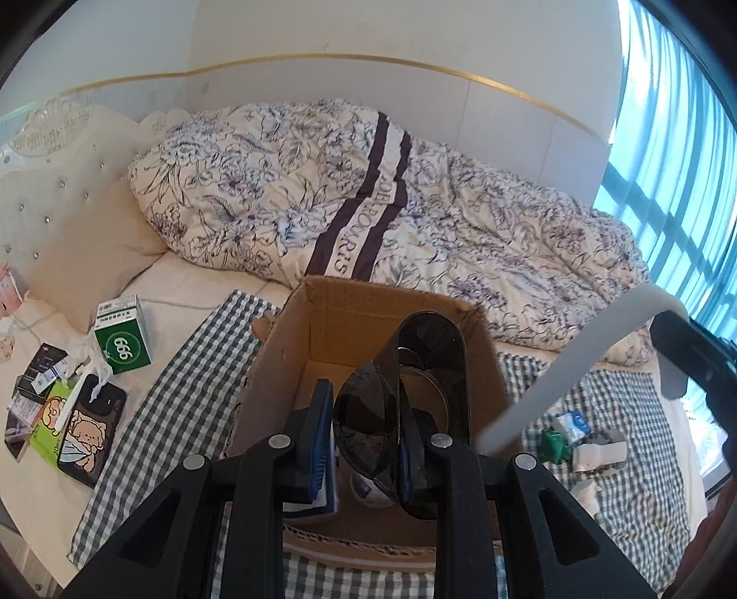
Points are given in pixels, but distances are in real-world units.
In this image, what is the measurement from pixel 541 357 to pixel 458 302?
29.0 centimetres

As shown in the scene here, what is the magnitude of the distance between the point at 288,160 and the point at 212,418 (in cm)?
59.9

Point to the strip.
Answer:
(575, 360)

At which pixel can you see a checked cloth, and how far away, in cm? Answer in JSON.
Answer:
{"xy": [184, 368], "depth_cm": 35.4}

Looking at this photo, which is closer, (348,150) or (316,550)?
(316,550)

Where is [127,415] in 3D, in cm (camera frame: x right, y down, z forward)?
(-31.3, 13.5, 27.4)

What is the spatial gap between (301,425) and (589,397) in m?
0.534

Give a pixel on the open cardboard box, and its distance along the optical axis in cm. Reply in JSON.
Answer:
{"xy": [322, 317], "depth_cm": 35.3}

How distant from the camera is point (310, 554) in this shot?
14.2 cm

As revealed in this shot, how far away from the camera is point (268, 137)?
0.591 m

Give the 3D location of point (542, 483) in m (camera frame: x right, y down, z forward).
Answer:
(0.048, 0.043, 0.052)

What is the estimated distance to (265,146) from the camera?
590 mm

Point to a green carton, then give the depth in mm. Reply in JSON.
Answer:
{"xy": [122, 336], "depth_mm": 298}

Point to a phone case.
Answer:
(90, 428)

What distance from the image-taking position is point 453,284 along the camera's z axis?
0.492 metres

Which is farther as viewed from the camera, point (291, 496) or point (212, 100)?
point (212, 100)

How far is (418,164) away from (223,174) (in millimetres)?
522

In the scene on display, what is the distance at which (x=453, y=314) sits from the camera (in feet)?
1.064

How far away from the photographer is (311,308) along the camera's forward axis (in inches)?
13.59

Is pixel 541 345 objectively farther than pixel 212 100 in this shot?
No

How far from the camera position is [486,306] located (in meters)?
0.463

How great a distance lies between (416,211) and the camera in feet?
2.224

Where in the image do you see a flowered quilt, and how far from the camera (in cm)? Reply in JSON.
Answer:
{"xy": [414, 207], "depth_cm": 67.9}
